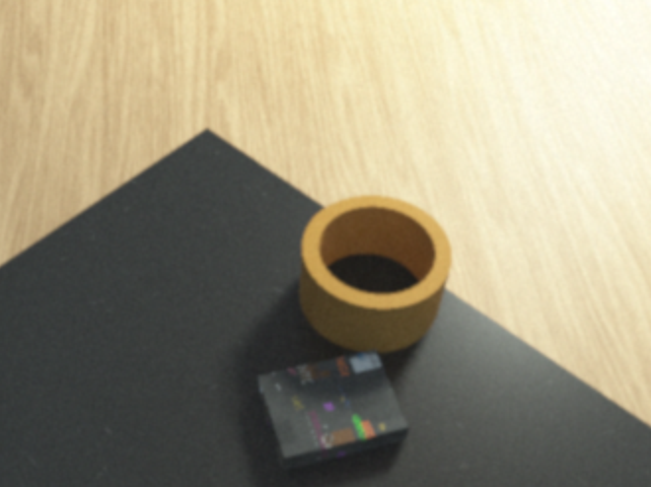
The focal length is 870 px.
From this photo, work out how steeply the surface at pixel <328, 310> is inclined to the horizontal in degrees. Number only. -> 90
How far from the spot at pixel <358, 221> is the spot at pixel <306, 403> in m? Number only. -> 0.140
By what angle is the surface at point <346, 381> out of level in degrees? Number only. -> 0
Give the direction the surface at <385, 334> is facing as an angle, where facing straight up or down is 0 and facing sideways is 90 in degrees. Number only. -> 90
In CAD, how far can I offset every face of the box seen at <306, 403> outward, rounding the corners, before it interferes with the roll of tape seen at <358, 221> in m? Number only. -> 0.007
